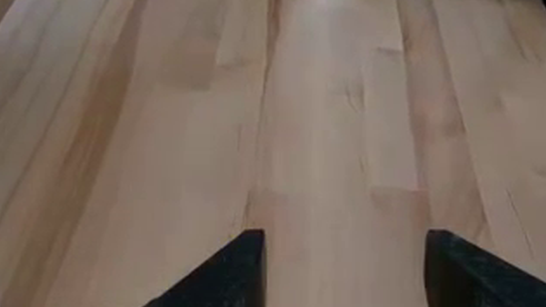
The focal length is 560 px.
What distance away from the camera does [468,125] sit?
0.507 meters

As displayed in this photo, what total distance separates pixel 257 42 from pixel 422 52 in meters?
0.171

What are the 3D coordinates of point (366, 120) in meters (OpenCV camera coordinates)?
(0.084, -0.029, 0.495)

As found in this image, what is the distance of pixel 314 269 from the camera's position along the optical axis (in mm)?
382

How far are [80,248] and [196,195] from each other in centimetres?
8.8

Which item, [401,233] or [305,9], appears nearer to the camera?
[401,233]

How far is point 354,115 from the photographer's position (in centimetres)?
49.7

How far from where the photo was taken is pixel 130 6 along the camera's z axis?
57.2cm

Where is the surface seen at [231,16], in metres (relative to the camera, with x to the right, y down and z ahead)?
(-0.042, -0.140, 0.582)

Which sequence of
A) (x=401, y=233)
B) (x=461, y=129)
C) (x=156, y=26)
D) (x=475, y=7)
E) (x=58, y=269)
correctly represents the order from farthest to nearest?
(x=475, y=7), (x=156, y=26), (x=461, y=129), (x=401, y=233), (x=58, y=269)

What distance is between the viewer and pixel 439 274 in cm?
9.5

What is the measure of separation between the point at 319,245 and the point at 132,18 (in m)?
0.306

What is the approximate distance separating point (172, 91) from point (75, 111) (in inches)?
3.20

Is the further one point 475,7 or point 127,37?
point 475,7

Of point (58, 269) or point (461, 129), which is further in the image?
point (461, 129)

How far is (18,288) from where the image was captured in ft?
1.143

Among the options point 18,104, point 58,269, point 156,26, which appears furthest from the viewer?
point 156,26

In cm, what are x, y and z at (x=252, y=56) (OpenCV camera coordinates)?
(-1.9, -9.2, 54.0)

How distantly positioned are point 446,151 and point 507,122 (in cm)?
8.5

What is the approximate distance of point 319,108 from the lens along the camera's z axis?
499mm

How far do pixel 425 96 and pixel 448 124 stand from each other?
4.0 cm

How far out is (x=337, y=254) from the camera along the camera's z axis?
0.394 meters

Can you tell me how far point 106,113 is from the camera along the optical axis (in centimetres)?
46.2
